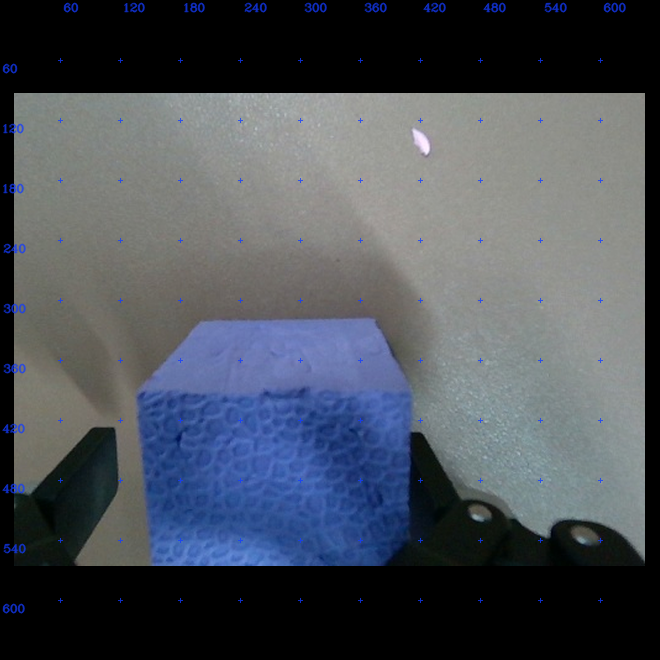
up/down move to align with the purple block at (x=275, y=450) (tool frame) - up 3 cm
